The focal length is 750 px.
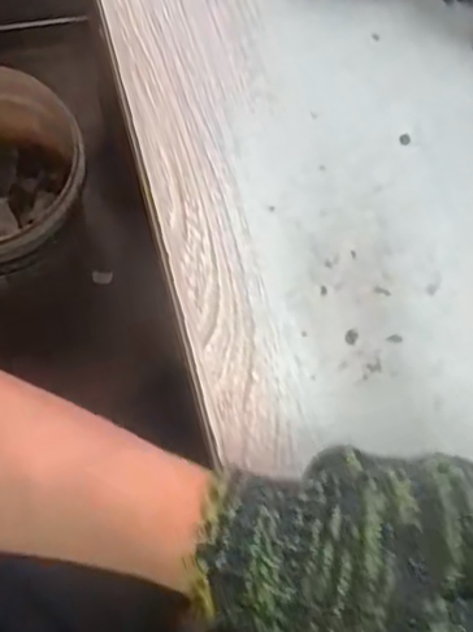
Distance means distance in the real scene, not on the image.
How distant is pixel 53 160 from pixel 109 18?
28.93 inches

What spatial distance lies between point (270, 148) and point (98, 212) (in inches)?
29.48

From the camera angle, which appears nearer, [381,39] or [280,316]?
[280,316]

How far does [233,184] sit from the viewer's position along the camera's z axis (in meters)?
0.379

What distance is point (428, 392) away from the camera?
0.359m

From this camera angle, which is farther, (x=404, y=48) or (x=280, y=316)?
(x=404, y=48)

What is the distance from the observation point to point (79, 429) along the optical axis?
1.018 feet

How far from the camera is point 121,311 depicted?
45.36 inches

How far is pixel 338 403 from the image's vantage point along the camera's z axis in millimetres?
354

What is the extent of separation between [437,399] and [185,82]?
0.679 ft

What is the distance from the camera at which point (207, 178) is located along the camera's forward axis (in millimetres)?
376

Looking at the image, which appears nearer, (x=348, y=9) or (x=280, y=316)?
(x=280, y=316)

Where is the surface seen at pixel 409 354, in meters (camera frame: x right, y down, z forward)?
(0.082, 0.016, 0.364)

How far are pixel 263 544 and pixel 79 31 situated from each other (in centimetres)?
114.2

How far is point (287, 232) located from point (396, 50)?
130 millimetres

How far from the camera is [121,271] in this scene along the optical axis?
3.706 ft

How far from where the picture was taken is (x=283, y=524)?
0.885 ft

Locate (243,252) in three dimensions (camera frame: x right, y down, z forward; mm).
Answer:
(3, -33, 369)

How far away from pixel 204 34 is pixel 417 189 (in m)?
0.146

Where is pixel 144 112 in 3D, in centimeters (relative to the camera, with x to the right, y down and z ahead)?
(-4.9, -10.9, 38.6)

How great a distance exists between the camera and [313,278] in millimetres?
369
